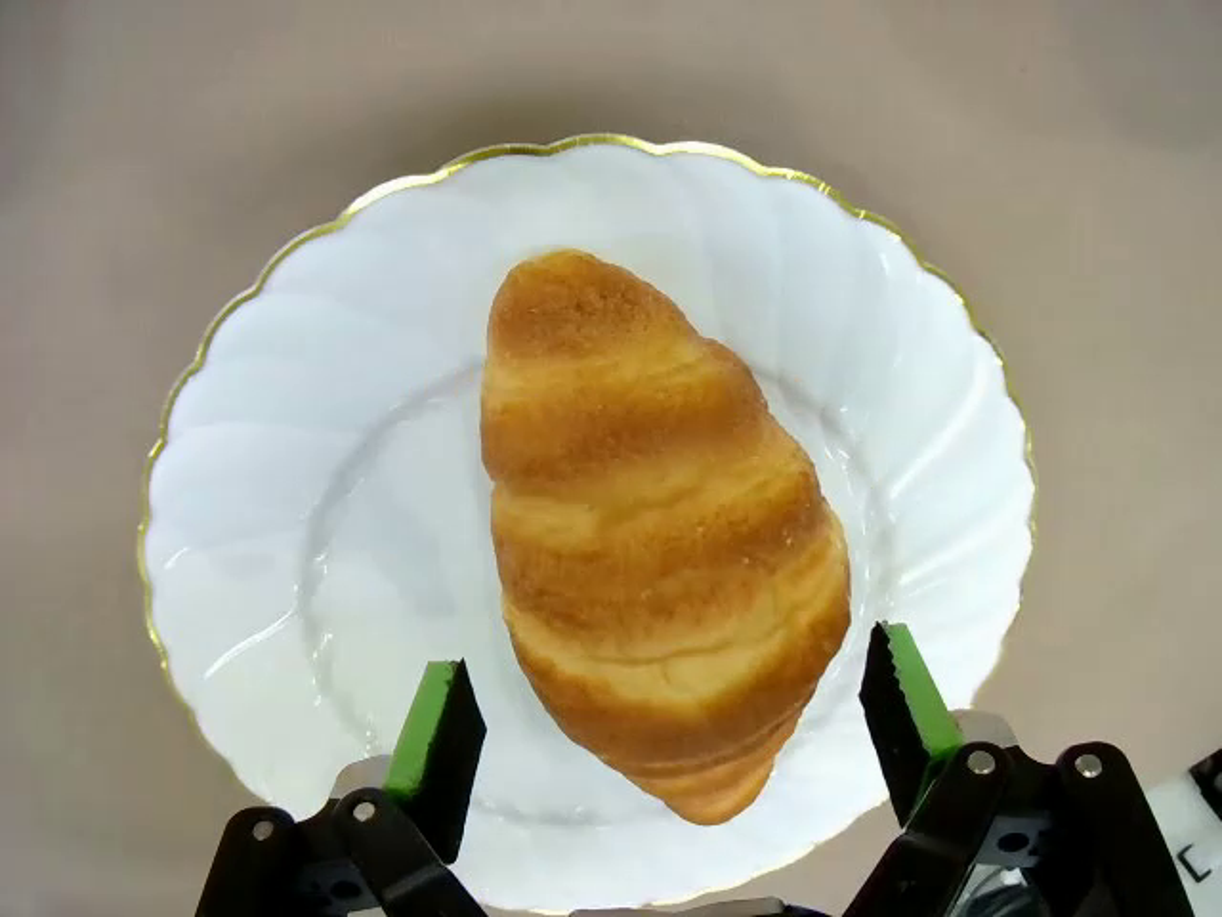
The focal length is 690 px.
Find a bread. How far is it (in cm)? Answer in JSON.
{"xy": [650, 554], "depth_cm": 11.0}
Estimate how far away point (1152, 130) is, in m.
0.129
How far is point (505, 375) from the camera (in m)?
0.110
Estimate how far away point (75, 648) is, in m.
0.157
